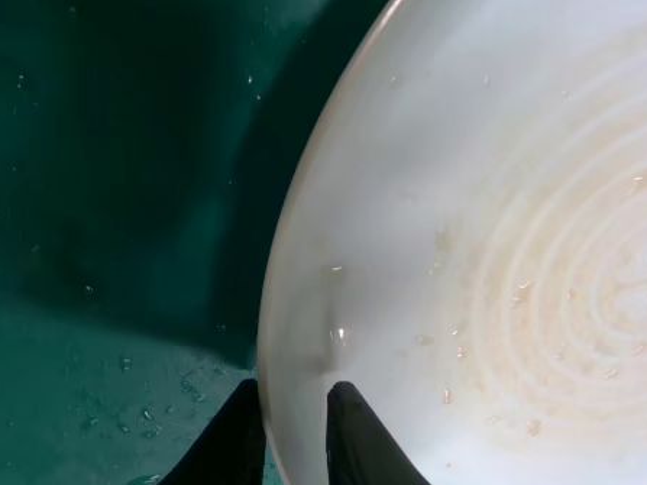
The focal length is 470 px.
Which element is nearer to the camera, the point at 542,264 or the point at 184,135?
the point at 184,135

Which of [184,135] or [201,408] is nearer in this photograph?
[184,135]

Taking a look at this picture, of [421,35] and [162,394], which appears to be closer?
[421,35]

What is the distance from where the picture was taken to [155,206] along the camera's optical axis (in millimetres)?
85

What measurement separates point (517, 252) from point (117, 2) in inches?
3.52

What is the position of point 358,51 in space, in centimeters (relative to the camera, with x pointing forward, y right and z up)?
(8.1, 0.6, 3.3)

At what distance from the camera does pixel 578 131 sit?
0.10 m

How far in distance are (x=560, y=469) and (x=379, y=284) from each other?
0.280 ft

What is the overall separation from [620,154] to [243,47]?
0.08 m

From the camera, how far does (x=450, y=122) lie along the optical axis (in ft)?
0.29

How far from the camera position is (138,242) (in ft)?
0.29

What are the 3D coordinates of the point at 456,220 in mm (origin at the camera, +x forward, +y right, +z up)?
(97, 27, 4)

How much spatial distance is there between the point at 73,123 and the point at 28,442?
0.239 feet

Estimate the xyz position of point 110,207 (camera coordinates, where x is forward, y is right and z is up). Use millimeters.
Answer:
(83, -39, 6)

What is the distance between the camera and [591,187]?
0.10m

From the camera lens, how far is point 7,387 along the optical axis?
9.4cm

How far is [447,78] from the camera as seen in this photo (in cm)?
8.6

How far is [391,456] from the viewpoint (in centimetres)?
6.5

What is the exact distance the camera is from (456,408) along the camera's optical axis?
11.7 centimetres

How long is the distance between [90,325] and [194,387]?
0.03m

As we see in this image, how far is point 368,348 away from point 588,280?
2.06 inches
